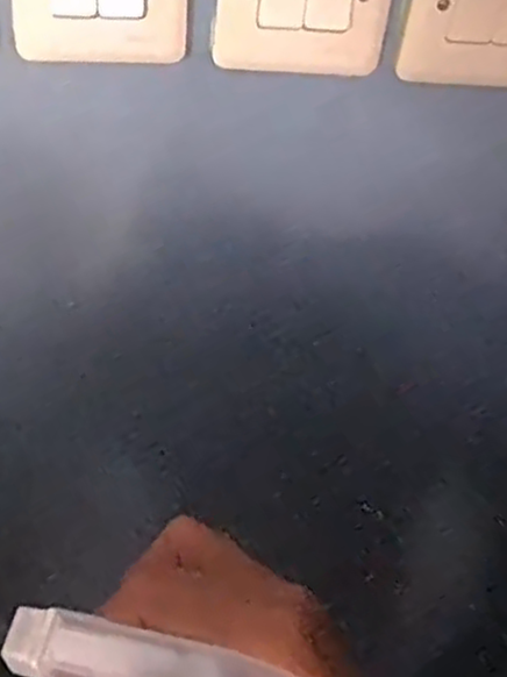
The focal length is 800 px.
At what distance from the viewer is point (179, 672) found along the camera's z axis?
0.231m

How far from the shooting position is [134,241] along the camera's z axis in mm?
438

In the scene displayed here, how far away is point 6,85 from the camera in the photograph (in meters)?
0.358

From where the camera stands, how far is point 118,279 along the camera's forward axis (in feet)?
1.471

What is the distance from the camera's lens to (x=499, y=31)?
357 mm

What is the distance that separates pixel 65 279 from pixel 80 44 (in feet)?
0.466

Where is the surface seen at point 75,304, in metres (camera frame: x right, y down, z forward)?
(-0.102, -0.021, 0.448)

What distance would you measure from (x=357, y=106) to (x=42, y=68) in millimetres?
155

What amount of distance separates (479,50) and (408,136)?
0.059 meters

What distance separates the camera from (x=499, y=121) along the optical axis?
40.1 cm

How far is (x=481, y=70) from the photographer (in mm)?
371

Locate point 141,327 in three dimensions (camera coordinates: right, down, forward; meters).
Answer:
(-0.066, -0.008, 0.465)

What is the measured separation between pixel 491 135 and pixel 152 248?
0.189m

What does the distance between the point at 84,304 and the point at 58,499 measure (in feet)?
0.381

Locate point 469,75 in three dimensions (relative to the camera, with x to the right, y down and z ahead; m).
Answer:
(0.102, -0.126, 0.374)

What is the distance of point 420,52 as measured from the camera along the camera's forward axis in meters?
0.365

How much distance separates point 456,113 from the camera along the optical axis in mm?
394
